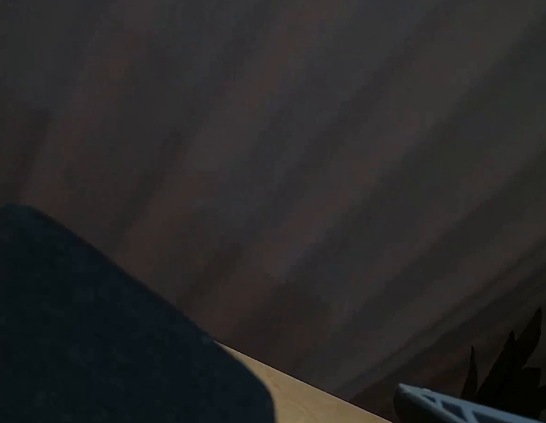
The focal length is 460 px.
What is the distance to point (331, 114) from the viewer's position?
31.29 inches

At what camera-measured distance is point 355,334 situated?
42.60 inches

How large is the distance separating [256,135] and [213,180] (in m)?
0.12

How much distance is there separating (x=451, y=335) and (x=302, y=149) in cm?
61.1

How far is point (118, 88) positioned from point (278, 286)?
523 mm

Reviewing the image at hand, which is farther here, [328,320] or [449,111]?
[328,320]

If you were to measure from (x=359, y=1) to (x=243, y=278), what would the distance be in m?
0.58

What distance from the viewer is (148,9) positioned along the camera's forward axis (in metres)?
0.71

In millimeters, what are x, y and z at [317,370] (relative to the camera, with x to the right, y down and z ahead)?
(122, 413, 1161)

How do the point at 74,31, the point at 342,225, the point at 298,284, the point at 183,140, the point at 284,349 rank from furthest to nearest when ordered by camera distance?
the point at 284,349
the point at 298,284
the point at 342,225
the point at 183,140
the point at 74,31

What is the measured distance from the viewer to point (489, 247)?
0.94 meters

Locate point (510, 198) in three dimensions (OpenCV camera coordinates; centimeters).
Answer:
(45.9, -3.0, 87.3)

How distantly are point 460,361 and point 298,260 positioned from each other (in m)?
0.54

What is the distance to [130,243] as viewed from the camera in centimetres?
95.5

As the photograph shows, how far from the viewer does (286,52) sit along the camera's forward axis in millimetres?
744

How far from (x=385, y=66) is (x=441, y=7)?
0.12 meters

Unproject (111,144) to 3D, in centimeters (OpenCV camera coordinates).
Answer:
(-29.7, -13.0, 83.3)

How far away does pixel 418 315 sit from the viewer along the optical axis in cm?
104.1

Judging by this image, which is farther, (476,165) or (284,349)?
(284,349)

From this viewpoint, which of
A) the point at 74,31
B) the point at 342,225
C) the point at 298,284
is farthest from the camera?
the point at 298,284

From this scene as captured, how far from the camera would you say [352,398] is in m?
1.22

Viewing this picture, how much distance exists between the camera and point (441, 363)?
1.14 meters

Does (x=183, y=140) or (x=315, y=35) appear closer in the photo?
(x=315, y=35)
